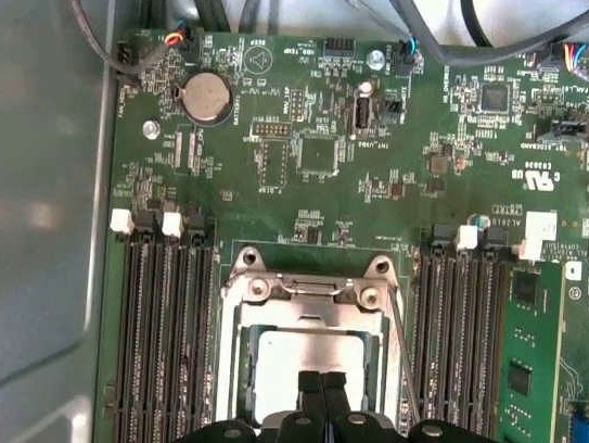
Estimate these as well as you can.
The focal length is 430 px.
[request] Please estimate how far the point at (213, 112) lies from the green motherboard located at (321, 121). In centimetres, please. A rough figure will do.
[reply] 5 centimetres
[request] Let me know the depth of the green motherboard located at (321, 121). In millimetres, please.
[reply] 184 millimetres
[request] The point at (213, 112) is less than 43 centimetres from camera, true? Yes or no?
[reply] yes
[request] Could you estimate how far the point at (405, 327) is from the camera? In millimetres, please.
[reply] 179 millimetres
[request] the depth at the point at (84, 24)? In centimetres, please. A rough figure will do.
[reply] 15 centimetres
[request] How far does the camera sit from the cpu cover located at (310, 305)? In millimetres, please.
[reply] 175 millimetres
